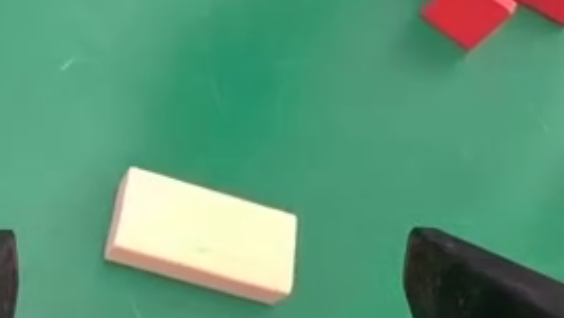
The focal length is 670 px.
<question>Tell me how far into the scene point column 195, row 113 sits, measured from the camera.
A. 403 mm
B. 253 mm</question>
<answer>B</answer>
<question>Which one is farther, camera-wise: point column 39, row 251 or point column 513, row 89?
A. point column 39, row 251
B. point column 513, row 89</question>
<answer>B</answer>
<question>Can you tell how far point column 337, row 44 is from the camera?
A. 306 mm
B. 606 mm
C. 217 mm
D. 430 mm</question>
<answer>A</answer>
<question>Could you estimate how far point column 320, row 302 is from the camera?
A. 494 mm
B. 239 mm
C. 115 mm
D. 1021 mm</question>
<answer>B</answer>
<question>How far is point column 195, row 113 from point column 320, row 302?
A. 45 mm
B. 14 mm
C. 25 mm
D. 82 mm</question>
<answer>D</answer>
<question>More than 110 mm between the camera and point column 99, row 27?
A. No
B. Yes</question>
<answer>B</answer>
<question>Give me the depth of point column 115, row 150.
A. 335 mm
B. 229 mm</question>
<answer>B</answer>
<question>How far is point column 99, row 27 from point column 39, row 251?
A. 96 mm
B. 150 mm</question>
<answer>A</answer>
